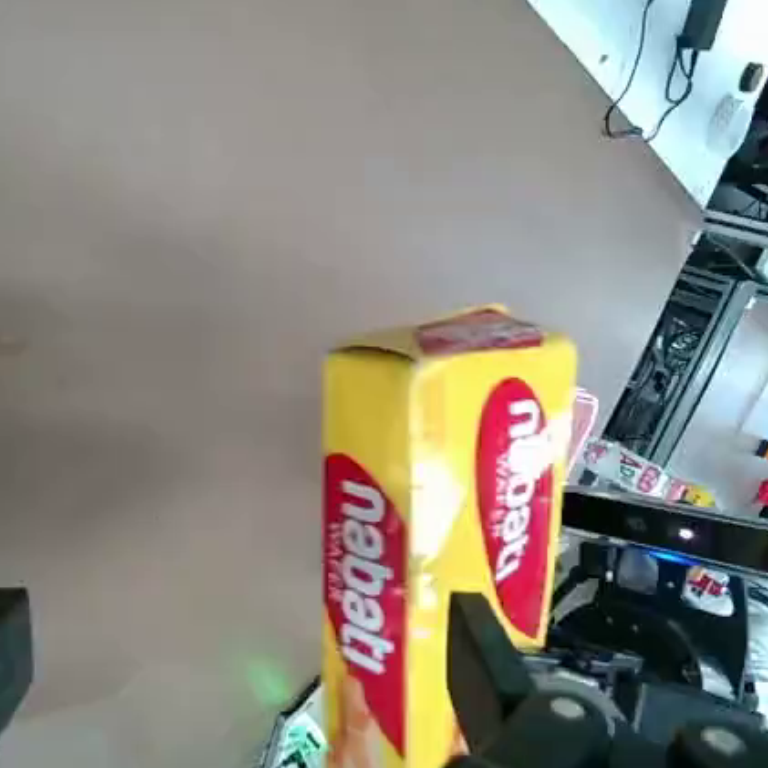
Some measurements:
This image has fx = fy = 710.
### Tell the distance of the fingers tips to the yellow box seen at [446, 424]. A rough figure will do. Say it as you would aloud.
Three inches.

